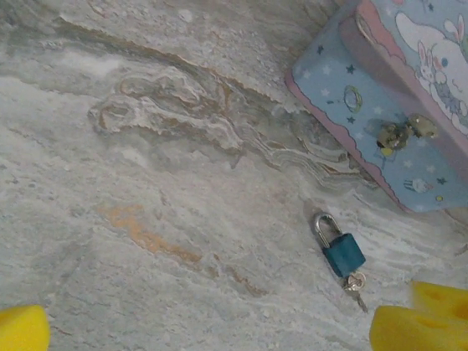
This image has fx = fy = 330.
approach-axis distance from the gripper tips to the padlock at (342, 252) (cm):
13
fingertip distance (the key at (355, 283)) (cm):
20
lateral correction for the padlock at (342, 252):
right
